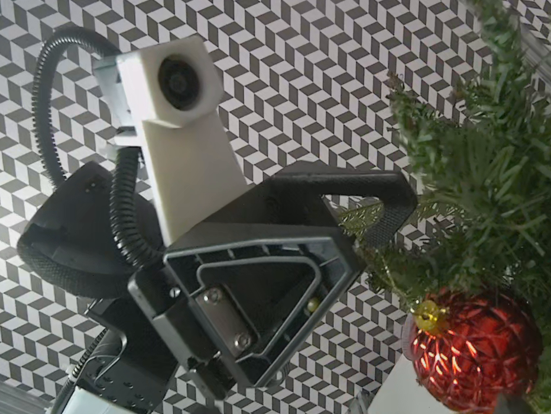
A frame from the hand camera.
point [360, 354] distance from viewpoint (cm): 81
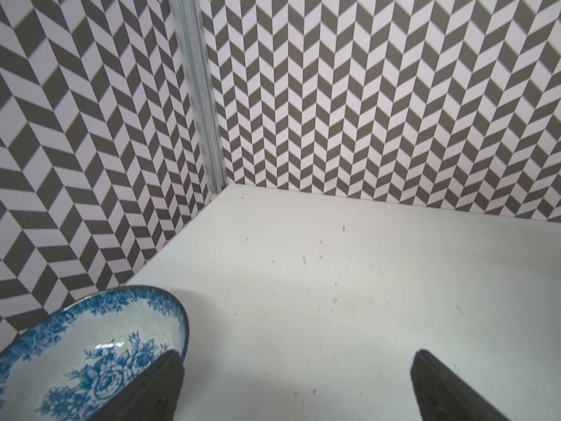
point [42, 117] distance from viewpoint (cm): 24
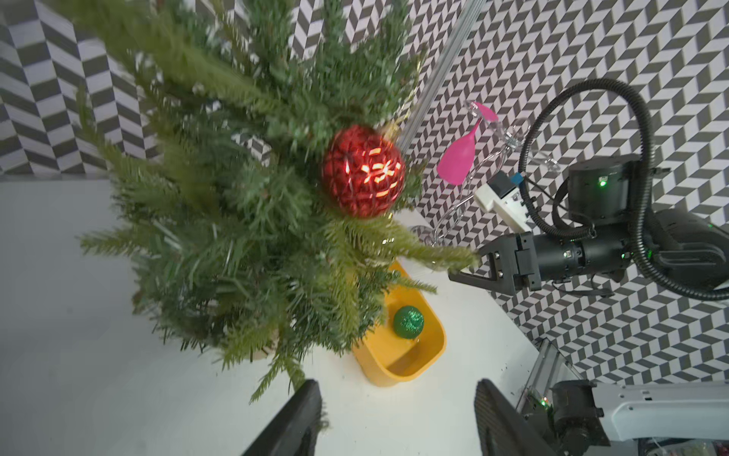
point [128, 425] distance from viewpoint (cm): 27
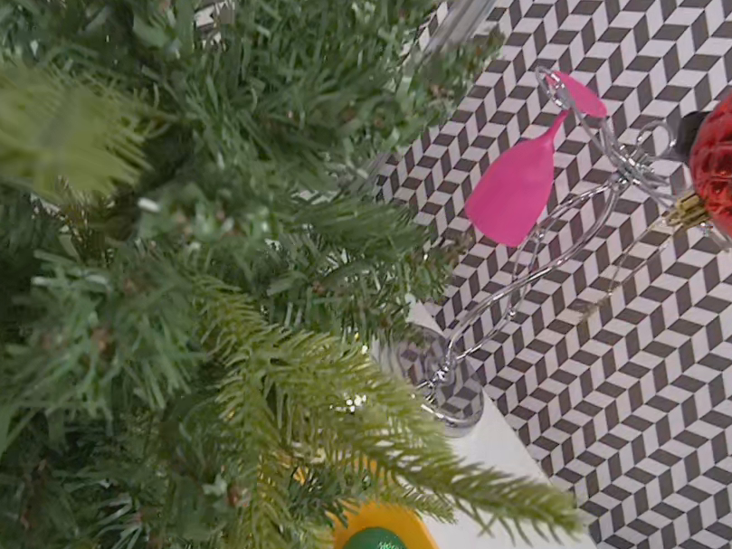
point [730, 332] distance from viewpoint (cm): 66
